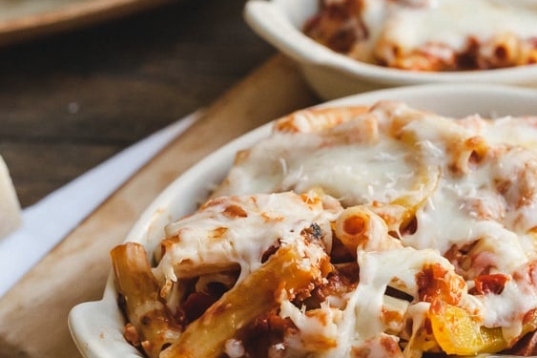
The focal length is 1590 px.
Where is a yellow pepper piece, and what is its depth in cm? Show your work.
Position in the image: (463, 332)
Edges: (429, 317), (503, 348)
Size in pixels = √((503 - 429)² + (348 - 317)²) = 80 px
Physical size ≈ 2.4 cm
Distance from the camera = focal length × physical size / size in pixels = 1590 × 2.4 / 80 = 47.7 cm
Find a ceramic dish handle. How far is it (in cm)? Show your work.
Position in the image: (281, 31)
Edges: (245, 4), (325, 64)
Size in pixels = √((325 - 245)² + (64 - 4)²) = 100 px
Physical size ≈ 4.0 cm
Distance from the camera = focal length × physical size / size in pixels = 1590 × 4.0 / 100 = 63.6 cm
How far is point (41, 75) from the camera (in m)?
0.712
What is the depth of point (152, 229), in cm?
53.9
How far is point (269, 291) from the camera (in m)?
0.483
